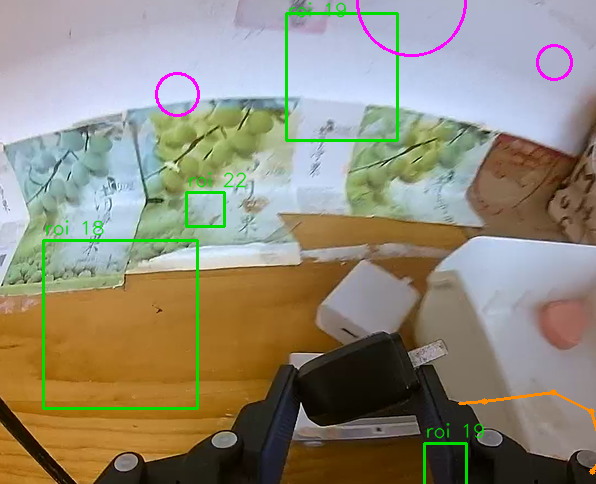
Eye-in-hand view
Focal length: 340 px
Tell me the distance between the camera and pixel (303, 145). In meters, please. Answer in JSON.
{"value_m": 0.322}
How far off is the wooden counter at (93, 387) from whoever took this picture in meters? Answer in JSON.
{"value_m": 0.194}
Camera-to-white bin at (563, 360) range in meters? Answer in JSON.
{"value_m": 0.230}
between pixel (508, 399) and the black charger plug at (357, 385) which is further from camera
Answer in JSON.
{"value": "pixel (508, 399)"}
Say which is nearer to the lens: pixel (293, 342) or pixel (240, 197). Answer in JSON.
{"value": "pixel (293, 342)"}
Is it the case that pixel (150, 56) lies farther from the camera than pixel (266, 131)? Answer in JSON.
{"value": false}
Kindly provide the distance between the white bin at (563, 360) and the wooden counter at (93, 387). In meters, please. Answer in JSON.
{"value_m": 0.395}
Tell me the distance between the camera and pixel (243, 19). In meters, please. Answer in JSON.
{"value_m": 0.230}
